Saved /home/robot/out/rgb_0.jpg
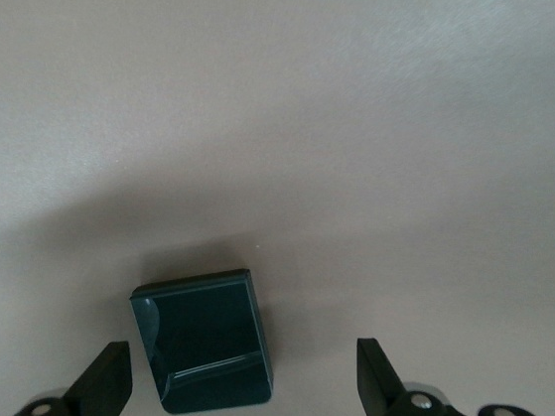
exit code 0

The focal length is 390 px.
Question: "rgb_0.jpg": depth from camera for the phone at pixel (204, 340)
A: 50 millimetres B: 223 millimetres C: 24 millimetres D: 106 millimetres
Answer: B

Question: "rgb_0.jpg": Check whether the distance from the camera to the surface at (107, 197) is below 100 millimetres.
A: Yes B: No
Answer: B

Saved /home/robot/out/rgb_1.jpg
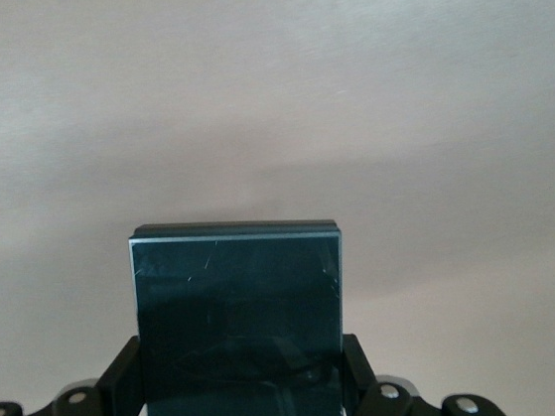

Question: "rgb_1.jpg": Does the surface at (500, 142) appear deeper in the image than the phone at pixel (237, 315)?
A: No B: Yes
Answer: B

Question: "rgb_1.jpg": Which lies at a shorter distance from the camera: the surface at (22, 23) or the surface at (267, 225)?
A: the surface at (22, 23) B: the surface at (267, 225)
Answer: B

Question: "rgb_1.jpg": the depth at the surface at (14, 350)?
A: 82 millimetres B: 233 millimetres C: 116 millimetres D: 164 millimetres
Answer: B

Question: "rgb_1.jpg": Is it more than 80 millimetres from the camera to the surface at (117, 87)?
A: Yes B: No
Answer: A

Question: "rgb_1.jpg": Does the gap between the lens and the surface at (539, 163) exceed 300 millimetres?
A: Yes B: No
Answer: B

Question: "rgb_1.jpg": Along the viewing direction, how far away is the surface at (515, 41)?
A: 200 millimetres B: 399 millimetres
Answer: A

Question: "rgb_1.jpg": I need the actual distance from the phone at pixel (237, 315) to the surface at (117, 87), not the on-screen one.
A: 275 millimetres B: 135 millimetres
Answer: B

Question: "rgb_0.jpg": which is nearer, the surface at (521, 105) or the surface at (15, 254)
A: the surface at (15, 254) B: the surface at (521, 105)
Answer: B

